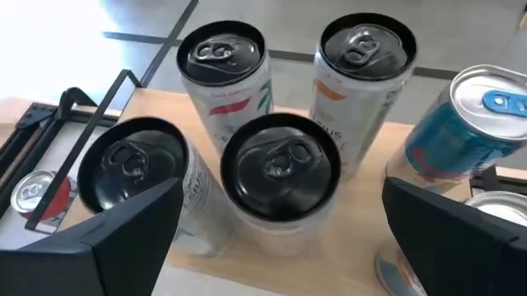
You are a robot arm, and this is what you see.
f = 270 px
the blue can distance along gripper axis = 5 centimeters
tool-frame planar fingertip move to the blue can = Right: 10 centimeters, up: 1 centimeter
